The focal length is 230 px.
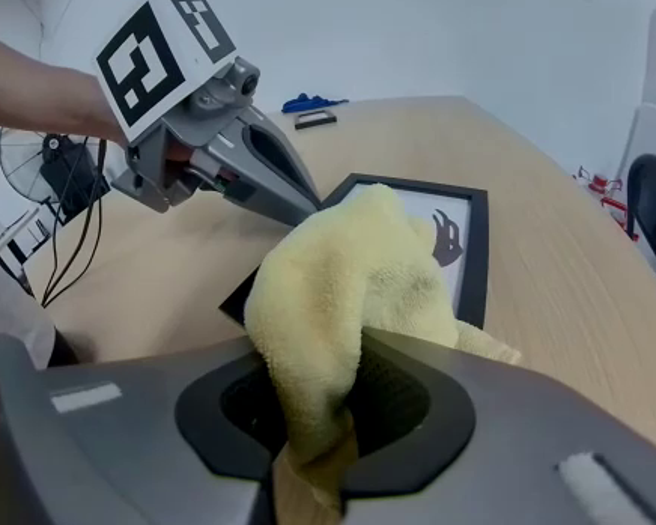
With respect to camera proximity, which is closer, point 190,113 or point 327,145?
point 190,113

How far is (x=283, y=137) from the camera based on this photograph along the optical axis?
0.596ft

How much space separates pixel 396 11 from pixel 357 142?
636mm

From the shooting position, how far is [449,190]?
0.652 ft

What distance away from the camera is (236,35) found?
2.004 ft

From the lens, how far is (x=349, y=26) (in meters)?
0.53

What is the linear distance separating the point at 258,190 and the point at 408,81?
0.84 metres

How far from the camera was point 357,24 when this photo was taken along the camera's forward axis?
0.52m

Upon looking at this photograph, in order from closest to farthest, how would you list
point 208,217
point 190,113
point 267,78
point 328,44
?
point 190,113 → point 208,217 → point 328,44 → point 267,78

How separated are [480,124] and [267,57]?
851mm

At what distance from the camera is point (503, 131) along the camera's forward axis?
1.030ft

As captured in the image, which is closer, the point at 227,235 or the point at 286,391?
the point at 286,391

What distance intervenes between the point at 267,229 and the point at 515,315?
0.22 m

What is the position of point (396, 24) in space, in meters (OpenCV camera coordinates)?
(0.235, -0.791, 0.489)

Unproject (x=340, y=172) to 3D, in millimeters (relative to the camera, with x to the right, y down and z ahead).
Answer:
(17, -122, 289)

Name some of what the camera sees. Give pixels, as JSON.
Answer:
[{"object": "yellow terry cloth", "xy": [340, 277]}]

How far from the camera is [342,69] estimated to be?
657 millimetres

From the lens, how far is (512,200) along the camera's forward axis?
18.2 centimetres
